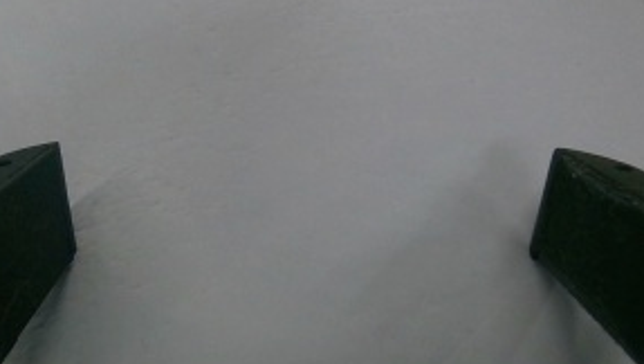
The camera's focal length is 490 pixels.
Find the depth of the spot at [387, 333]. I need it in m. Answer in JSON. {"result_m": 0.09}
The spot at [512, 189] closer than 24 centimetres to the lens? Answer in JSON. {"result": true}
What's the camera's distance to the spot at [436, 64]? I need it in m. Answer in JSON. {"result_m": 0.12}
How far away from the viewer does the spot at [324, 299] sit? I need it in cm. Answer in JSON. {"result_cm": 10}
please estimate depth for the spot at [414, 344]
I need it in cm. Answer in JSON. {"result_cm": 9}
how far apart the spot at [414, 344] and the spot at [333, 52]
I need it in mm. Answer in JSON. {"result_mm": 69}
